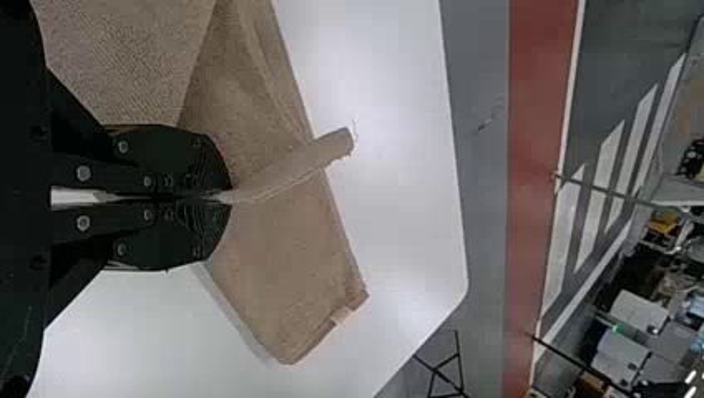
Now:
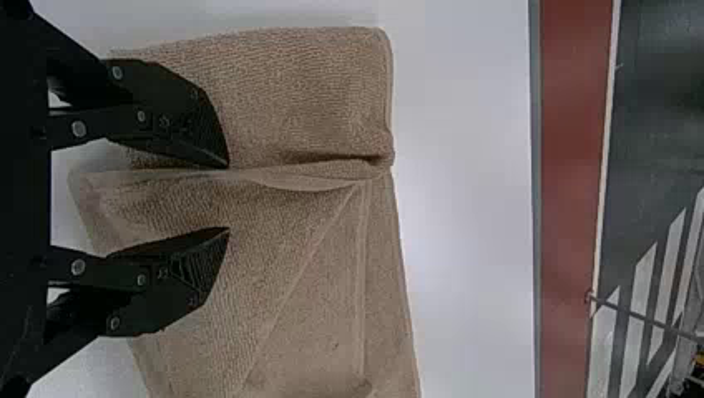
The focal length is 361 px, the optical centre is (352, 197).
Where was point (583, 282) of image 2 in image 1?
[549, 164]
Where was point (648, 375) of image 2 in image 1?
[605, 241]
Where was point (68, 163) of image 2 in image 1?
out of view
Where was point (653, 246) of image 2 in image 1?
[619, 125]
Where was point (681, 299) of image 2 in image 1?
[642, 173]
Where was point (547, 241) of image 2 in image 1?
[513, 123]
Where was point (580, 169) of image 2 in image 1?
[549, 47]
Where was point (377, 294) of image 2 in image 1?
[278, 124]
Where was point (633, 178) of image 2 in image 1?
[605, 54]
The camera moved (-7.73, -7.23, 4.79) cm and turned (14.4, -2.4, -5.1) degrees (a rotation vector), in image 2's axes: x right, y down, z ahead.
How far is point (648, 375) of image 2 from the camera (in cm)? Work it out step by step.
Match in image 1: (605, 241)
Lens distortion: small
With the camera's turn undone = (605, 241) rotated by (-14.4, 2.4, 5.1) degrees = (639, 368)
Disparity in x = 639 - 648 = -9 px, too small to triangulate
Depth by eye ~ 476.9 cm
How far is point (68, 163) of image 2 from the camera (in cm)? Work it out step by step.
Match in image 1: out of view, so can't triangulate
Depth by eye ~ 17.8 cm
